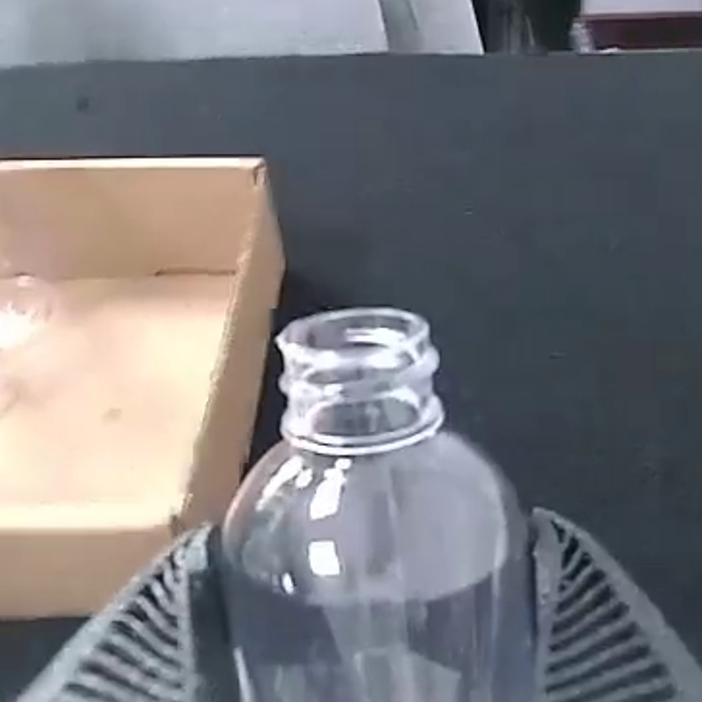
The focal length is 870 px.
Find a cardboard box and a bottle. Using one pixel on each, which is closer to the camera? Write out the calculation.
Cardboard box: at (118, 450), depth ≈ 28.8 cm
Bottle: at (378, 583), depth ≈ 10.7 cm
Depths: 10.7 < 28.8
Answer: bottle
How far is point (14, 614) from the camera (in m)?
0.26
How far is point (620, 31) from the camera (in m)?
1.18
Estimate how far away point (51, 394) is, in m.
0.30
